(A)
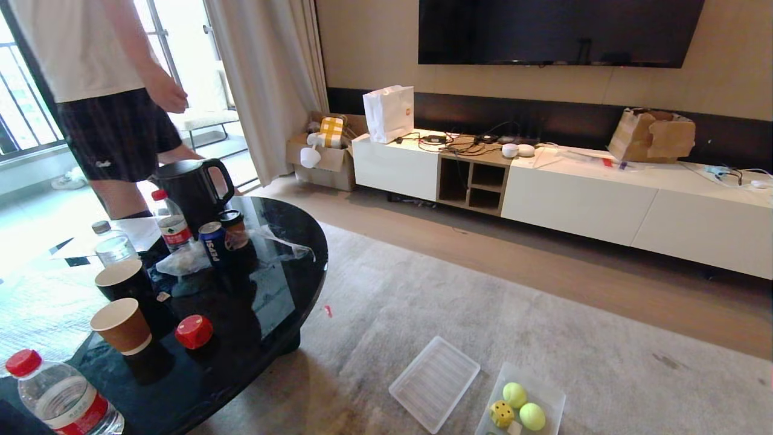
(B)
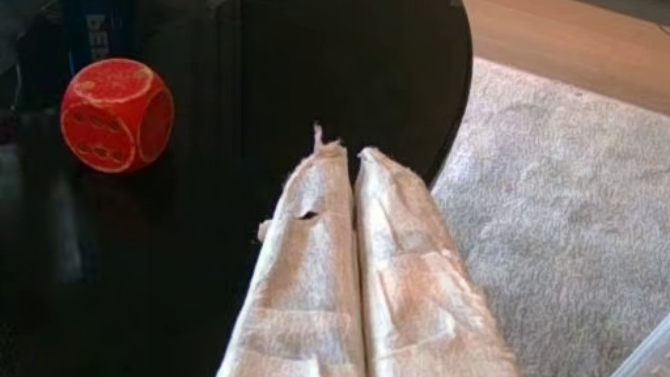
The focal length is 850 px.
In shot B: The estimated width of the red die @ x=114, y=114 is 0.065 meters.
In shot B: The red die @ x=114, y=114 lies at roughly 0.457 meters from the camera.
